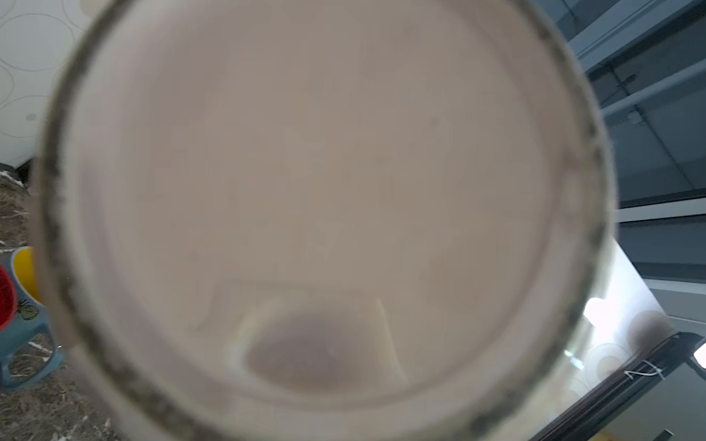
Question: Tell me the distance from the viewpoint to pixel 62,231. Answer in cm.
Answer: 5.8

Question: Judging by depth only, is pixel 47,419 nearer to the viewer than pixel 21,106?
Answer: Yes

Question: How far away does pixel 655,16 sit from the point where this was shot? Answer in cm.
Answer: 210.5

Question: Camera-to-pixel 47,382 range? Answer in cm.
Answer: 43.6

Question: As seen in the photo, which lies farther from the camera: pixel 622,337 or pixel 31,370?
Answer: pixel 622,337

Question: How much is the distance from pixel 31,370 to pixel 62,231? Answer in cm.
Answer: 54.9

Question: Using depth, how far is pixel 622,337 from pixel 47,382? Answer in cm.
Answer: 103.7

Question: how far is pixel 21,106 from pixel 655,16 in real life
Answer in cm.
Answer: 280.6

